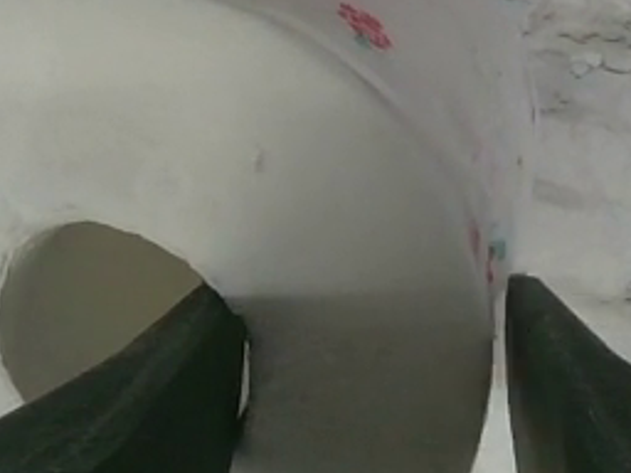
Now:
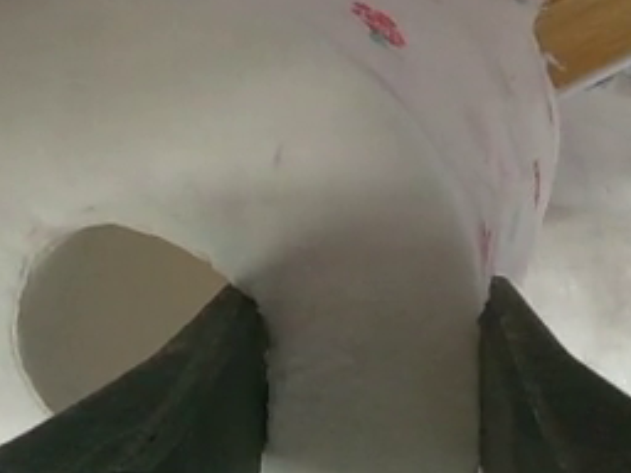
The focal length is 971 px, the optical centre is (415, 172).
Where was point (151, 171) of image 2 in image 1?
moved
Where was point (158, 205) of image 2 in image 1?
moved
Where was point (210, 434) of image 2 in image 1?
on the gripper
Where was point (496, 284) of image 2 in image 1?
on the gripper
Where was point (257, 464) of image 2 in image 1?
on the gripper
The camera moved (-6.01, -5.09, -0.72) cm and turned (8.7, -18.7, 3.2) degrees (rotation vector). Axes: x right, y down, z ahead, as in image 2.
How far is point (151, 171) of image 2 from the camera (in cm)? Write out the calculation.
Match in image 1: it moved, so can't triangulate
Depth: about 12.5 cm
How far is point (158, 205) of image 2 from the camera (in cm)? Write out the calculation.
Match in image 1: it moved, so can't triangulate
Depth: about 12.6 cm
